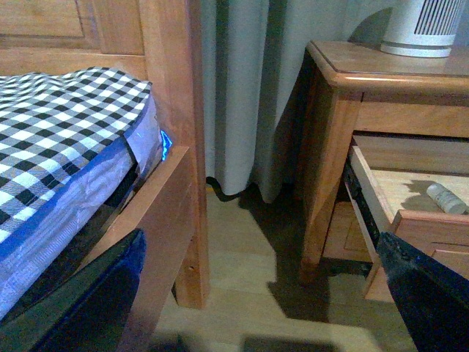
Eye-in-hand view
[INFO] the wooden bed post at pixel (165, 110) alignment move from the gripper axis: Left: 10 cm and down: 5 cm
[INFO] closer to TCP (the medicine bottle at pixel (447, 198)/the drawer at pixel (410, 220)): The drawer
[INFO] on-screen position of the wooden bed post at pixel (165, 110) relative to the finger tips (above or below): Above
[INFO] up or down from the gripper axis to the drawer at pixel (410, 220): Down
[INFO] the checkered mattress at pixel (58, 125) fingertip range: 23 cm
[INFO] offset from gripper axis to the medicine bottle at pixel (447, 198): Right: 27 cm and down: 14 cm
